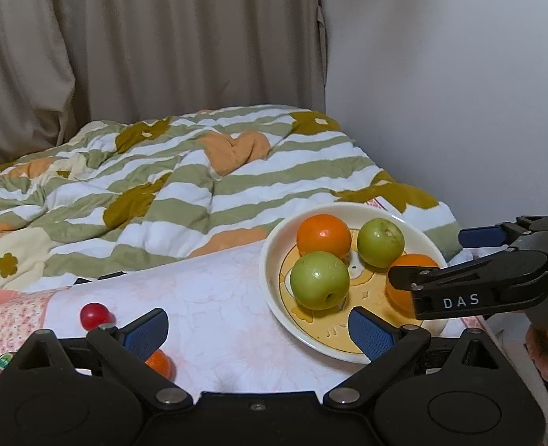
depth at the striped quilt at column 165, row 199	62.6 centimeters
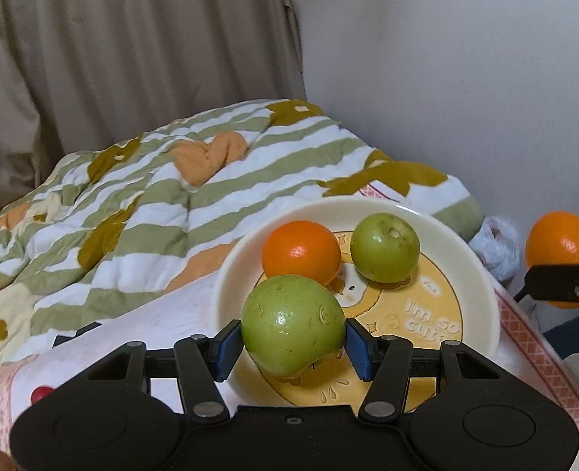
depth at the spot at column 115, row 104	98.0 centimeters
